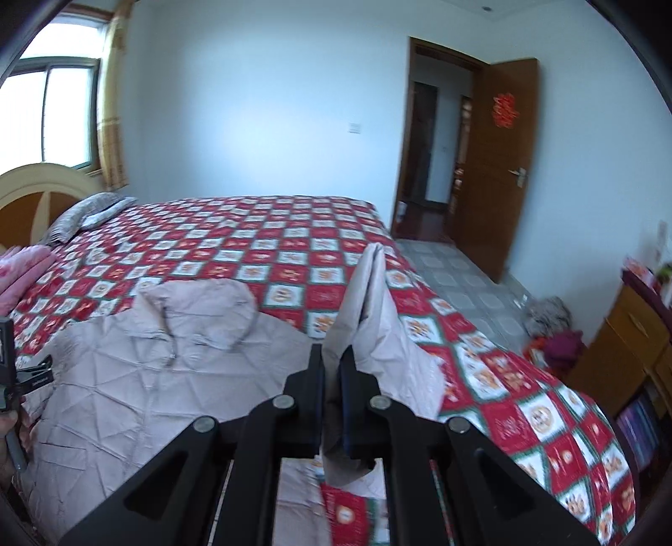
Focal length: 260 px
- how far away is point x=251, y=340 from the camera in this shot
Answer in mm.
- approx. 413 millimetres
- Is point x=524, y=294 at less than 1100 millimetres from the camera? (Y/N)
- N
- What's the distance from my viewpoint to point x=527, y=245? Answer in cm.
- approx. 157.6 centimetres
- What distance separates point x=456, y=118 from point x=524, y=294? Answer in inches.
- approx. 127.3 inches
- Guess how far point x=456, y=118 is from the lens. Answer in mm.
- approx. 3133 millimetres
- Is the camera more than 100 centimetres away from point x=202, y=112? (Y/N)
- Y
